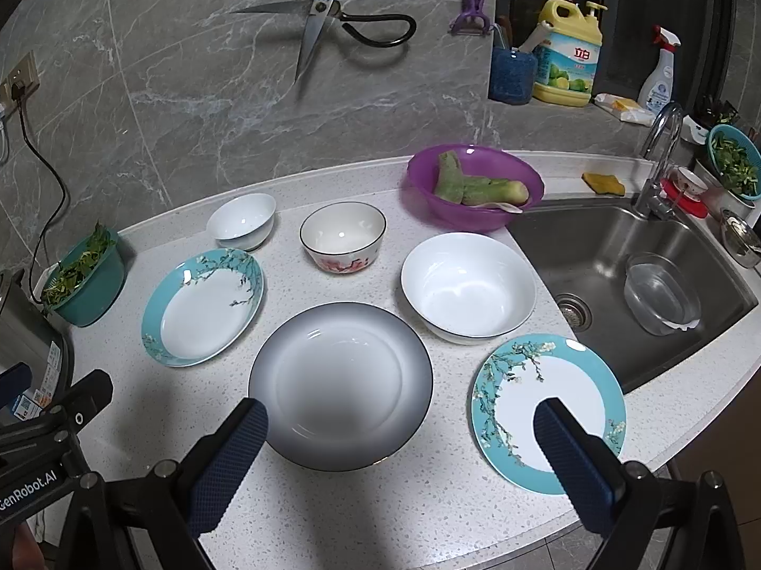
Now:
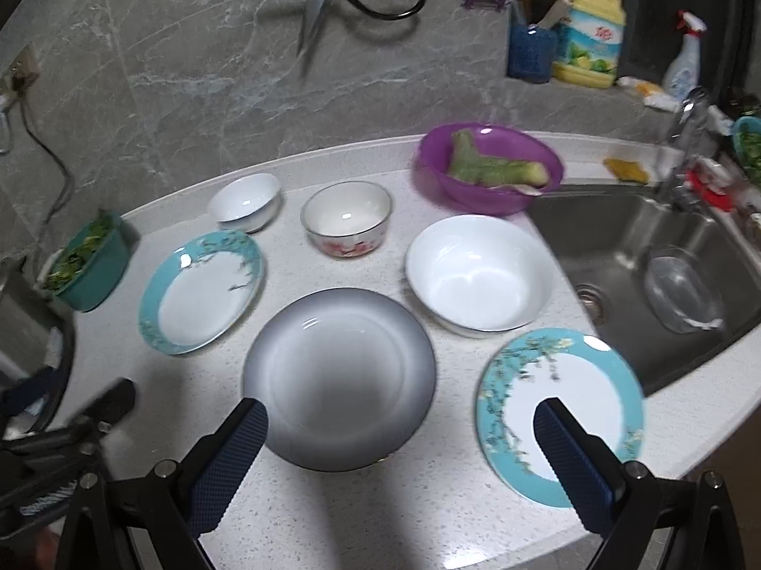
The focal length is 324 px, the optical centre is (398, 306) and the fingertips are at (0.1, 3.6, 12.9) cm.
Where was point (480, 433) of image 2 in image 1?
[475, 431]
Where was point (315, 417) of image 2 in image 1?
[319, 422]
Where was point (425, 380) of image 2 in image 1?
[423, 385]
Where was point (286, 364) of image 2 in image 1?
[290, 375]
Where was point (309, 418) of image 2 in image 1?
[314, 423]
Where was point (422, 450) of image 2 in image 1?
[421, 448]
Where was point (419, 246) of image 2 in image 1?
[410, 262]
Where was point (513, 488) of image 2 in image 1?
[508, 479]
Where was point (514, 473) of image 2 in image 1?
[508, 465]
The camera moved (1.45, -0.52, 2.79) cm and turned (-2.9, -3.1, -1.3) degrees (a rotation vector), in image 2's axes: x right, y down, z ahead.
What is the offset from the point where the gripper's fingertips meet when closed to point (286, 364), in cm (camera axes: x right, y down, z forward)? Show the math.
In image 1: (290, 375)
Lens distortion: small
Corrected for the turn = (290, 375) rotated by (2.9, 3.1, 1.3) degrees = (309, 355)
Disparity in x = 309 - 286 = 23 px
Pixels from centre = 309 - 398 = -89 px
Depth = (focal length × move right - pixels from centre × move ahead) / disparity = (324 × 1.45 - (-89) × 2.79) / 23 = (469.8 - (-248.31)) / 23 = 718.11 / 23 = 31.2 cm
Right of the camera ≈ -11.4 cm
Down from the camera ≈ 6.0 cm
Offset = (right, down, depth) - fingertips = (-11.4, 6.0, 31.2) - (0.1, 3.6, 12.9) = (-11.5, 2.4, 18.3) cm
Between the fingers? no
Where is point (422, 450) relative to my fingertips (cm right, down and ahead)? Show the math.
In image 1: (421, 448)
Lens distortion: small
Corrected for the turn = (421, 448) rotated by (2.9, 3.1, 1.3) degrees = (435, 430)
Disparity in y = 430 - 450 = -20 px
Pixels from centre = 430 - 306 = 124 px
Depth = (focal length × move down - pixels from centre × move ahead) / disparity = (324 × (-0.52) - 124 × 2.79) / (-20) = (-168.48 - 345.96) / (-20) = -514.44 / (-20) = 25.7 cm
Right of the camera ≈ 2.0 cm
Down from the camera ≈ 12.4 cm
Offset = (right, down, depth) - fingertips = (2.0, 12.4, 25.7) - (0.1, 3.6, 12.9) = (1.9, 8.8, 12.8) cm
Between the fingers? no
